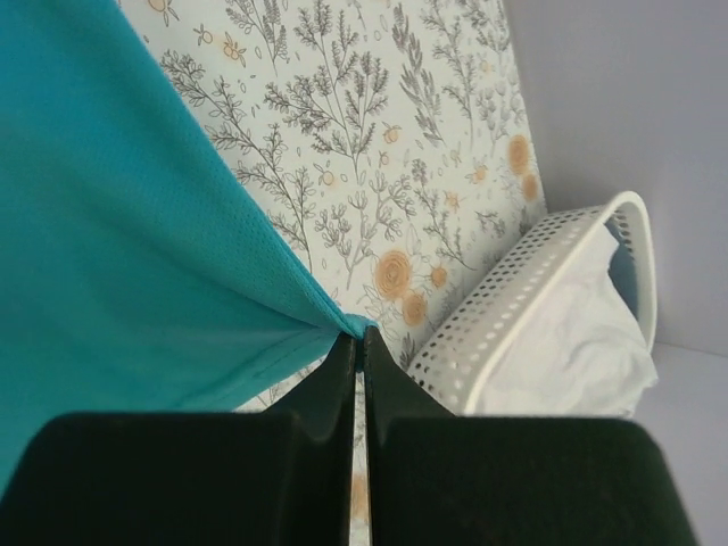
### So how far away from us is the surface at column 1, row 347 in this picture?
About 194 mm.

### Need the farther of the surface at column 337, row 106 and the surface at column 557, row 306 from the camera.
The surface at column 557, row 306.

### What's the z-distance of the surface at column 592, row 383 from the camera?
About 479 mm.

### Please compute the straight-line distance between the surface at column 557, row 306 and the surface at column 648, row 229.
About 143 mm.

### How far off is the surface at column 648, row 229 from whoever took this picture?
About 466 mm.

### Which lies at the greater depth: the surface at column 397, row 395 or the surface at column 652, row 374?
The surface at column 652, row 374.

